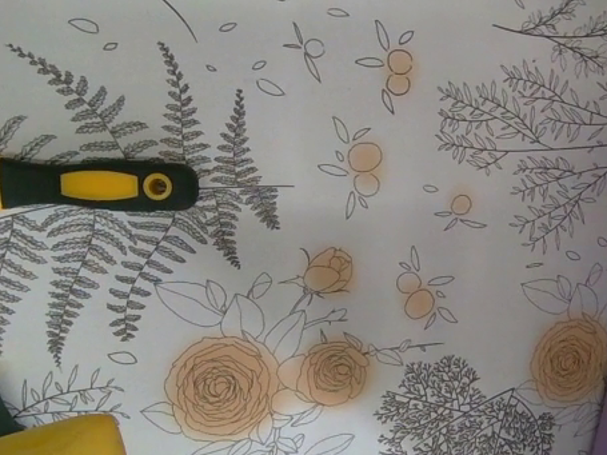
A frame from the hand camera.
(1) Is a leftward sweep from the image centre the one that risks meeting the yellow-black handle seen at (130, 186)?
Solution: yes
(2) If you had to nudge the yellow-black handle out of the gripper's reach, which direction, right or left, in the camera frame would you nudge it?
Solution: left
